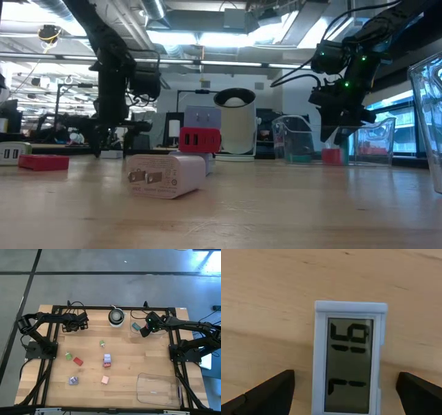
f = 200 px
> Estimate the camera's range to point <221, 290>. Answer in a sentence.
The depth of point <221, 290> is 11 cm.
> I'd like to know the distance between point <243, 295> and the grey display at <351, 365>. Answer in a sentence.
The 3D distance between point <243, 295> and the grey display at <351, 365> comes to 7 cm.
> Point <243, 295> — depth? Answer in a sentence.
From the viewpoint of this photo, point <243, 295> is 11 cm away.
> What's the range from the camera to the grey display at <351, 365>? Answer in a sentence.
The grey display at <351, 365> lies at roughly 9 cm from the camera.
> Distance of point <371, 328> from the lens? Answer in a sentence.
The depth of point <371, 328> is 9 cm.
